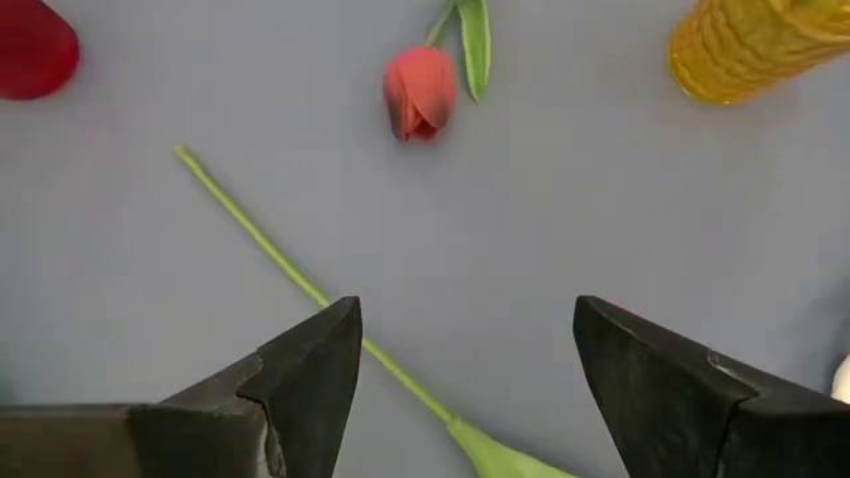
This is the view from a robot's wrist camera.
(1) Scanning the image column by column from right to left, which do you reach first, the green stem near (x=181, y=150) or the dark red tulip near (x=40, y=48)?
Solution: The green stem.
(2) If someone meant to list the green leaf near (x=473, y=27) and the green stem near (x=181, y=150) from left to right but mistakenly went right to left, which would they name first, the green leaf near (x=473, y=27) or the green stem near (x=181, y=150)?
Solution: The green leaf.
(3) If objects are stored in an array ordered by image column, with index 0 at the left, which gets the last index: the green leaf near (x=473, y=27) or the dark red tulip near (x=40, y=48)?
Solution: The green leaf.
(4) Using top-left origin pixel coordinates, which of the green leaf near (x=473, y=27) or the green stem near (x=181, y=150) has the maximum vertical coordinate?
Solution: The green stem.
